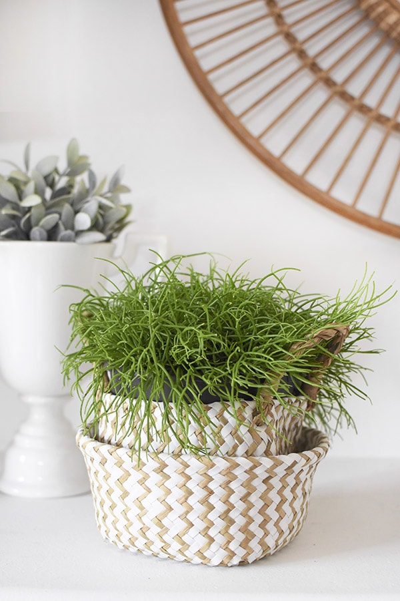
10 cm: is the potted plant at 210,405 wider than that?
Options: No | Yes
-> Yes
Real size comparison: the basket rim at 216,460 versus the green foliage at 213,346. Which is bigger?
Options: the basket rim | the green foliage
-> the green foliage
